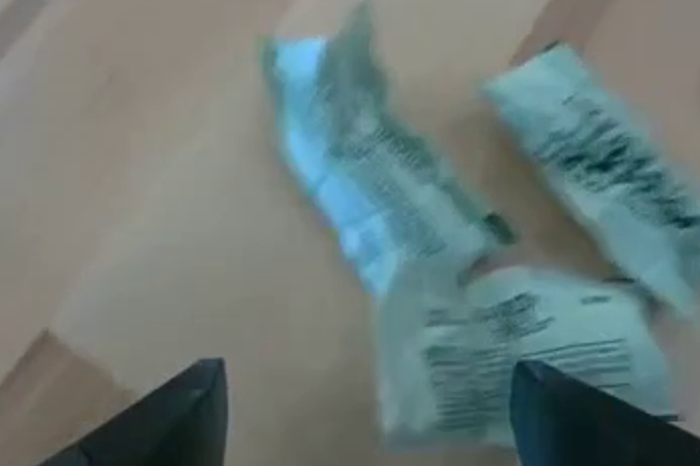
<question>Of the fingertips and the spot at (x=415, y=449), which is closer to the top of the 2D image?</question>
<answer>the fingertips</answer>
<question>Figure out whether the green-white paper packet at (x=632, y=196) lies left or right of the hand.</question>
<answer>right</answer>
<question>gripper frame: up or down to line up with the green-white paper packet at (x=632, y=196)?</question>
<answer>up</answer>
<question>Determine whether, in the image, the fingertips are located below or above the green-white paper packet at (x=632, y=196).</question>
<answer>below</answer>
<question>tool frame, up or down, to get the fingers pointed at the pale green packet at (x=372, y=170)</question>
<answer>up</answer>
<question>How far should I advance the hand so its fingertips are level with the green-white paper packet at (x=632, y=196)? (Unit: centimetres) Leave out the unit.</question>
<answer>1.8</answer>
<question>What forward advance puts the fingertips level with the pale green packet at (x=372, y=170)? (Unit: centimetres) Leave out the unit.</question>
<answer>1.8</answer>
